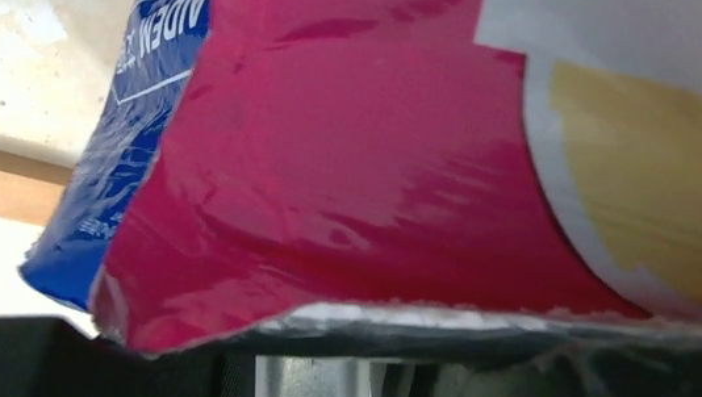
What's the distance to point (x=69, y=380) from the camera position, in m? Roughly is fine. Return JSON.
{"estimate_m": 0.03}

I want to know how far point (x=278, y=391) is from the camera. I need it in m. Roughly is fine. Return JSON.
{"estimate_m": 0.11}

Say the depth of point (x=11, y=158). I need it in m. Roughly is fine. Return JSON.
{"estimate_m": 0.22}

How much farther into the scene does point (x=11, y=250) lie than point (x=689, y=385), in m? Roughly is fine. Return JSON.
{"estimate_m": 0.22}

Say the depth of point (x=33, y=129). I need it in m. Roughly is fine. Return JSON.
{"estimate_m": 0.22}

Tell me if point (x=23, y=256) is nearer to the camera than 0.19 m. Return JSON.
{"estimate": false}

